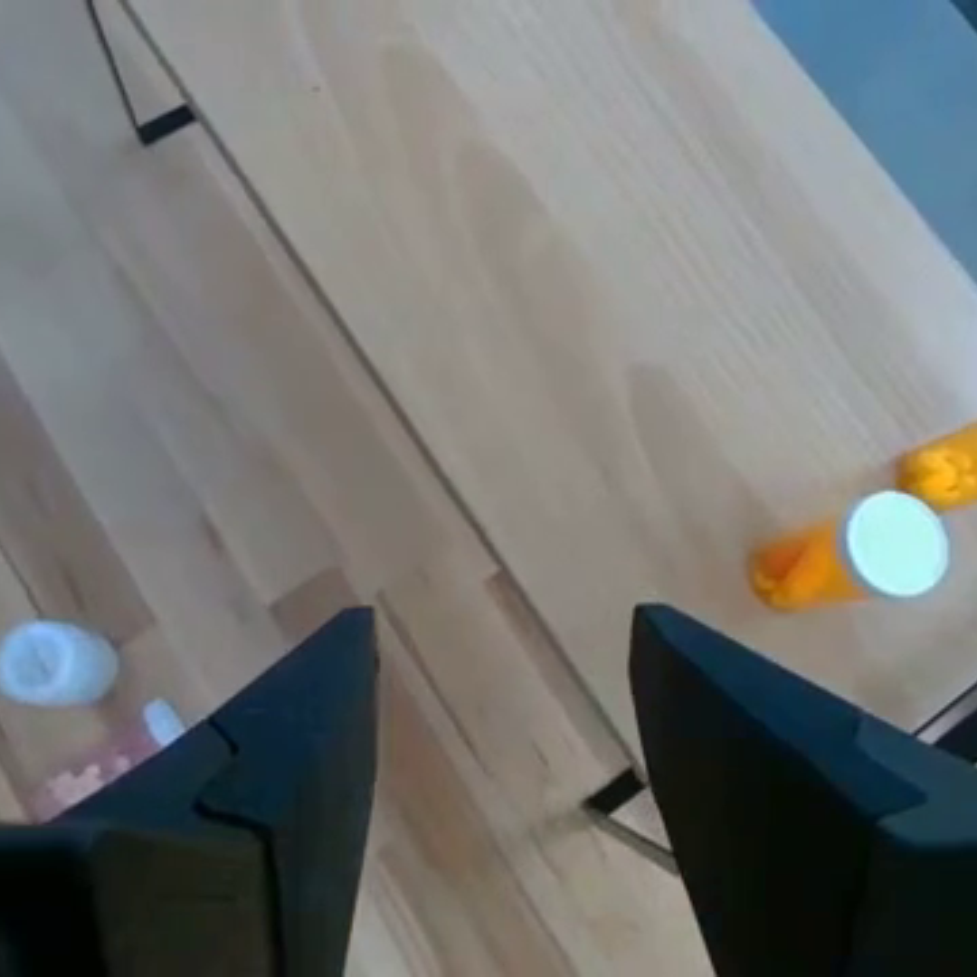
axial distance tip to the white cap near [891, 530] = 11 cm
fingertip-to-white bottle near [58, 666] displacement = 16 cm to the left, 13 cm down, 20 cm forward
L/R of the white cap near [891, 530] w.r.t. gripper = right
